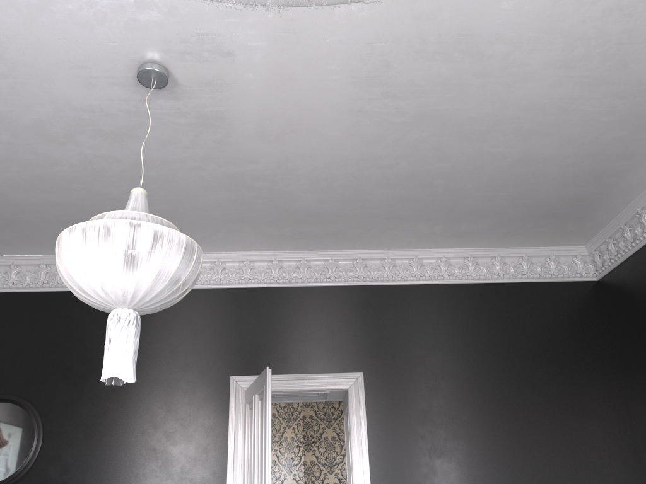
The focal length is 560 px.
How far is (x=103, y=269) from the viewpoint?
278 centimetres

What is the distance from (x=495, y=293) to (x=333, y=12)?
4.06 m

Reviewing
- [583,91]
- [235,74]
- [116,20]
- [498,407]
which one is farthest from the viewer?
[498,407]

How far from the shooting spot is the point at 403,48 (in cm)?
360

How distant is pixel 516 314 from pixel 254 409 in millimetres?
3094

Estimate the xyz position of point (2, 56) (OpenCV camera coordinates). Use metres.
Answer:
(-2.03, -1.24, 3.53)

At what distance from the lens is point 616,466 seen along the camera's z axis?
5626 mm

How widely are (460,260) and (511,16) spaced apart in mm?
3454

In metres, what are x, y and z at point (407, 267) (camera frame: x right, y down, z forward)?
(0.97, 0.16, 6.40)

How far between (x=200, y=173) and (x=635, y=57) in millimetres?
3387

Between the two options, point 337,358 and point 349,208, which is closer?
point 349,208

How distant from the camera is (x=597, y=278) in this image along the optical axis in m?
6.43

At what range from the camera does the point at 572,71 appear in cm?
384

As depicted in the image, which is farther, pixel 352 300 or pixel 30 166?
pixel 352 300

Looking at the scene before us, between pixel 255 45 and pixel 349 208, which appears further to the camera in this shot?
pixel 349 208

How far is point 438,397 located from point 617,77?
11.4 ft

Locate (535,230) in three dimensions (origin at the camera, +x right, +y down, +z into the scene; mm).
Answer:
(2308, -248, 6080)

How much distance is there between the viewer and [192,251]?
3.03 metres

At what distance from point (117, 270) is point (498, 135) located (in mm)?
3135

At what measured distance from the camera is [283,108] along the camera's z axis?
13.4 ft

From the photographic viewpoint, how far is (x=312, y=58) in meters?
3.65

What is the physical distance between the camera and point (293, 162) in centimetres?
472

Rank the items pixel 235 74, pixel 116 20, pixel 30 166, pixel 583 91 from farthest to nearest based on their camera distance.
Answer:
1. pixel 30 166
2. pixel 583 91
3. pixel 235 74
4. pixel 116 20
